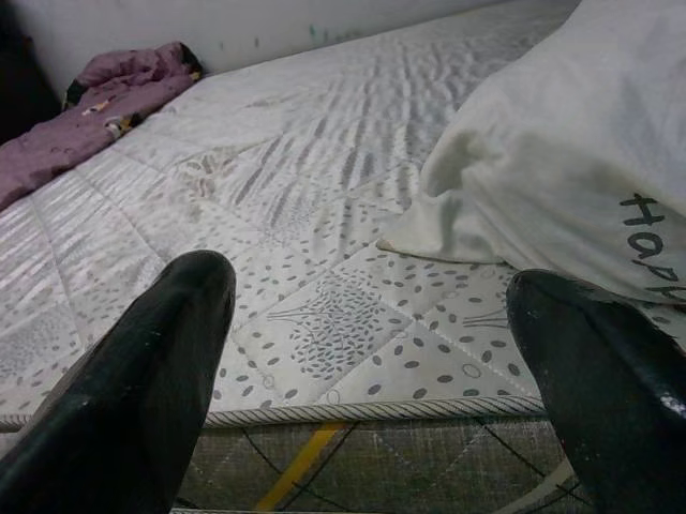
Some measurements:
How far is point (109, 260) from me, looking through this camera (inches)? 20.1 inches.
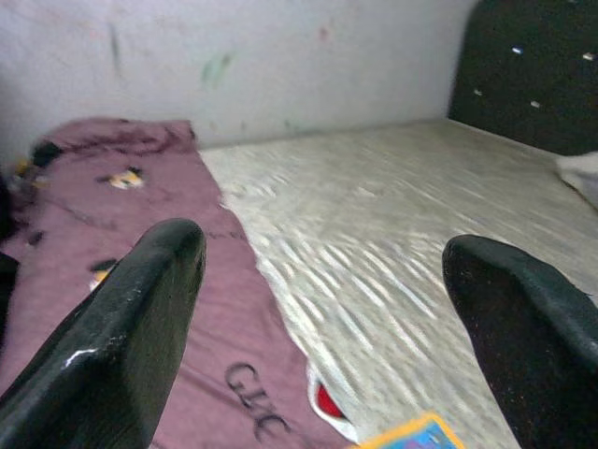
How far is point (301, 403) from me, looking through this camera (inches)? 19.3 inches.
